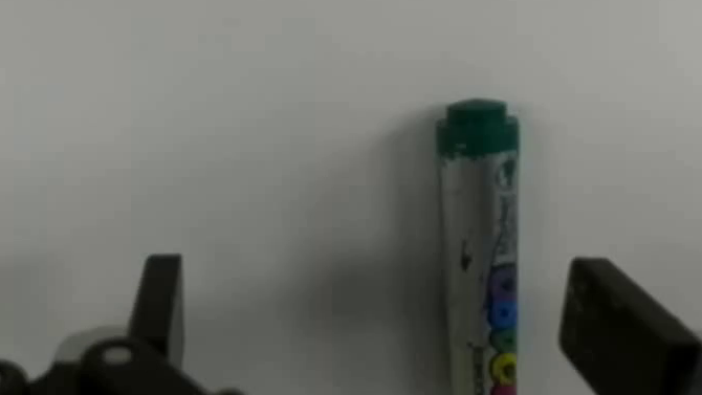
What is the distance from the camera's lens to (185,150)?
190 millimetres

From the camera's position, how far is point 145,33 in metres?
0.181

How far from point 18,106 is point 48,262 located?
0.135 ft

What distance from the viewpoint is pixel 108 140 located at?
0.610ft

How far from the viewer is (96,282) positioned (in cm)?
19.4

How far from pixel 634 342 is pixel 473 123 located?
0.214 ft

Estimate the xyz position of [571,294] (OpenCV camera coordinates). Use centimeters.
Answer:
(4.5, 2.0, 17.0)

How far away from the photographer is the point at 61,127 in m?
0.183

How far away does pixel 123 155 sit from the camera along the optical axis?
0.187 m

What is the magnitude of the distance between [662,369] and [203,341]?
0.112m

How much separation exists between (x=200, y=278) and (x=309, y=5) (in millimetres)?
75

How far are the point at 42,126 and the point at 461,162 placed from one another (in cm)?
10.3

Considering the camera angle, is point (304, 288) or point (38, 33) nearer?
point (38, 33)

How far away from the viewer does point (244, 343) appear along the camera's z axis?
20.5 centimetres

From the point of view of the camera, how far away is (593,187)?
0.685 ft

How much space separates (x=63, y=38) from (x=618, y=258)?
15.3 cm

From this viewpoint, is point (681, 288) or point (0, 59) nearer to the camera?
point (0, 59)

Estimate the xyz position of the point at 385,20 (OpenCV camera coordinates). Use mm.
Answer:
(8, -43, 190)

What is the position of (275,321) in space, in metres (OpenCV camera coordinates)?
(-0.021, 0.033, 0.204)

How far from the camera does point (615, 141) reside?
0.207 metres

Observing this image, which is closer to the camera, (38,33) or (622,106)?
(38,33)
